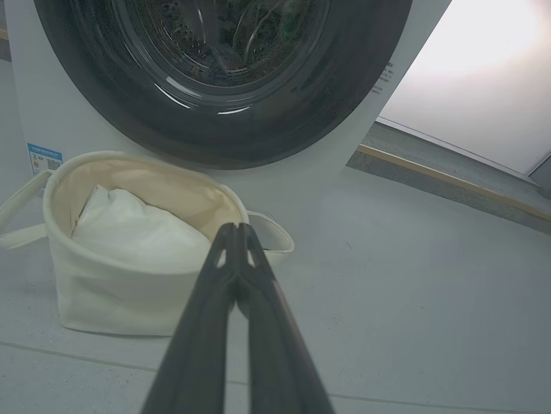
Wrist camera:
### How far is the spot at pixel (339, 212) from me, looking through this camera?
970 mm

### Depth to the spot at pixel (373, 276), please.
806 mm

### Give the depth of the spot at pixel (416, 176) relative to the camera.
1401 mm

### Depth of the spot at pixel (112, 235) from the viewer?
483 mm

### Measure the spot at pixel (394, 215) to the spot at pixel (112, 235), straight line.
940 mm

### Which is the closer of the two, the spot at pixel (394, 215) or the spot at pixel (329, 360)?
the spot at pixel (329, 360)

### Give the depth of the spot at pixel (222, 218) relative to the camera.
537 mm

### Estimate the real-world distance between the spot at pixel (373, 276) and the spot at pixel (329, 360).
302 mm

